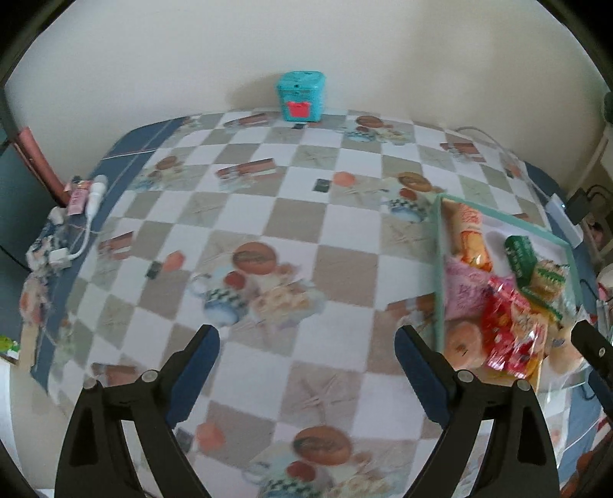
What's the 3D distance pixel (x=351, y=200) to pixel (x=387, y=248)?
3.1 inches

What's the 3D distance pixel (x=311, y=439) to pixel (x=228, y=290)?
6.6 inches

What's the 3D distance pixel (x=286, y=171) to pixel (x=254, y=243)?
4.9 inches

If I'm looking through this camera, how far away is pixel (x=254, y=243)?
10.3 inches

